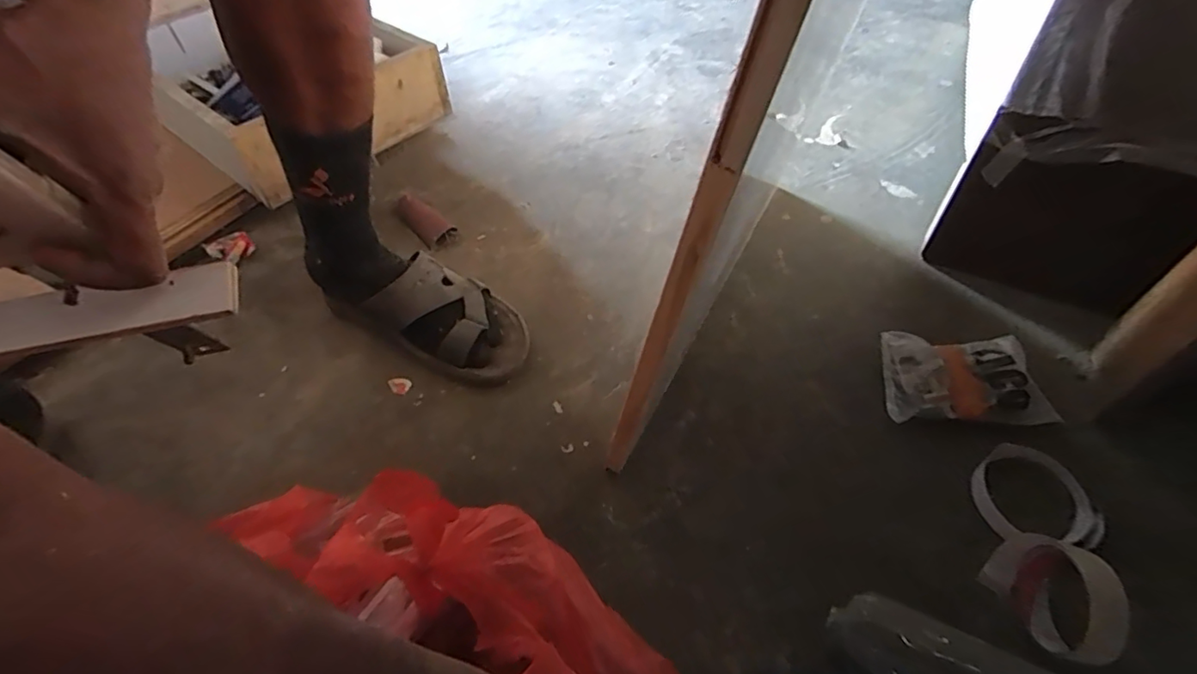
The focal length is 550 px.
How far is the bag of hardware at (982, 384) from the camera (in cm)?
58.5
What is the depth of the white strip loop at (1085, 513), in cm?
51.4
